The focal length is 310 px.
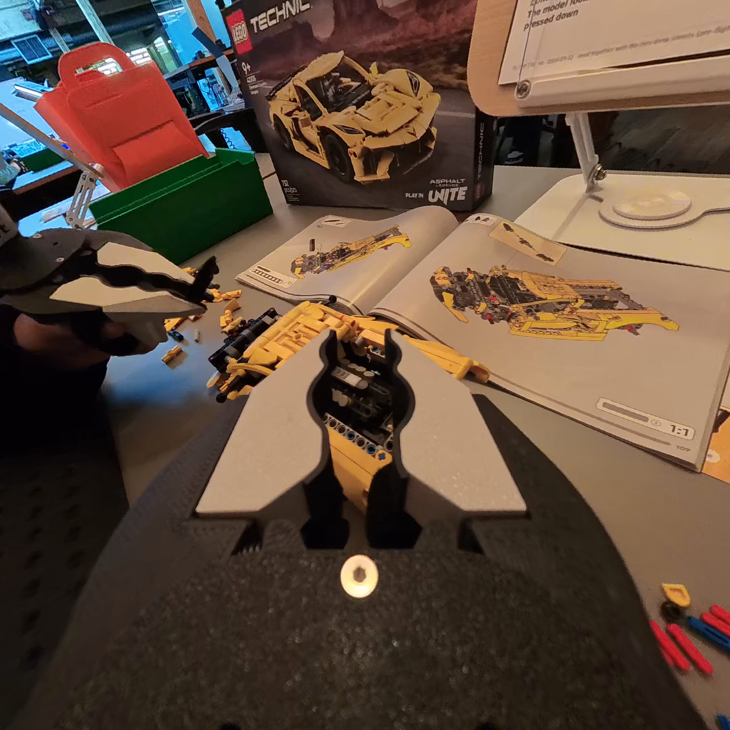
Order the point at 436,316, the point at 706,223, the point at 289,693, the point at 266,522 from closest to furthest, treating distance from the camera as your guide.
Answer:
the point at 289,693 → the point at 266,522 → the point at 436,316 → the point at 706,223

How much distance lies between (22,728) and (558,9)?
1.378 ft

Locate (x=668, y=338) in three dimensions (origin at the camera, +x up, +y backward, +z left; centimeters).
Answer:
(2.0, -22.3, -22.1)

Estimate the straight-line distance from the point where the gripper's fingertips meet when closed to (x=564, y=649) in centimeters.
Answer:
12.6

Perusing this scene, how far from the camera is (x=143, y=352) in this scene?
0.295m

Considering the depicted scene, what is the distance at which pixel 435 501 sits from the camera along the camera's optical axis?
0.216 feet

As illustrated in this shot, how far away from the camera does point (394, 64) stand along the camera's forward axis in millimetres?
352

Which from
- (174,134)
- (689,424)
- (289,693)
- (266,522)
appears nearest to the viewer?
(289,693)

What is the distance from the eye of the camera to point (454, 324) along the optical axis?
261 millimetres

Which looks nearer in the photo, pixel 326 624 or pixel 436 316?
pixel 326 624

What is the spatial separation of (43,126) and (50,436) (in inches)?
165.43

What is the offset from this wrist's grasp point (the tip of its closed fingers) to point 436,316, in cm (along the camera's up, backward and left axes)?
(2.6, -11.0, -6.2)

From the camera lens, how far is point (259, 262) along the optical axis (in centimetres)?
47.4

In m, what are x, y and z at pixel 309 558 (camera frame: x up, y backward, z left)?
(-0.033, -0.052, 0.009)

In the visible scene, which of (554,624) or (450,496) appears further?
(450,496)

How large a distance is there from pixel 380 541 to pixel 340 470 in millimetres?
52

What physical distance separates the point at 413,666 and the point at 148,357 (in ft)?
1.428

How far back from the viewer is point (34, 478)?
25.0 cm

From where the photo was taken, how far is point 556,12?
236mm

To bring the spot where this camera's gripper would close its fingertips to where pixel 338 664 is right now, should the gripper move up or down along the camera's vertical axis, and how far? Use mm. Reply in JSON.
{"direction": "down", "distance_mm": 55}

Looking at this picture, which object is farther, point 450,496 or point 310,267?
point 310,267

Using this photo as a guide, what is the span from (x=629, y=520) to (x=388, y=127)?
1.556 feet

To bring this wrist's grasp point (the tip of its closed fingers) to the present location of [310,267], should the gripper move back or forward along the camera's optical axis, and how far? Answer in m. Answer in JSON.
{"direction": "forward", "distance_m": 0.266}

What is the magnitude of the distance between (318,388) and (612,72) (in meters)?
0.301

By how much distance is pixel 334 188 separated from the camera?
520mm

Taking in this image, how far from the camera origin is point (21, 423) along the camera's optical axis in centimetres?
31.2

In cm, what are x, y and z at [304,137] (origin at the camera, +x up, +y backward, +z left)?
(36.3, -48.7, 9.6)
